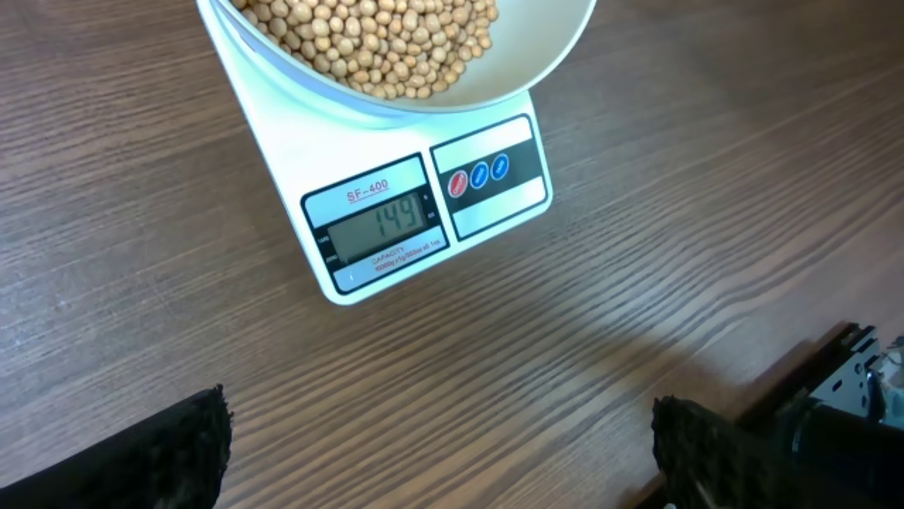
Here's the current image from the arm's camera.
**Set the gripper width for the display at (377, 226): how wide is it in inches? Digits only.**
0.8

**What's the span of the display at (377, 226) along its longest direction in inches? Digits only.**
1.9

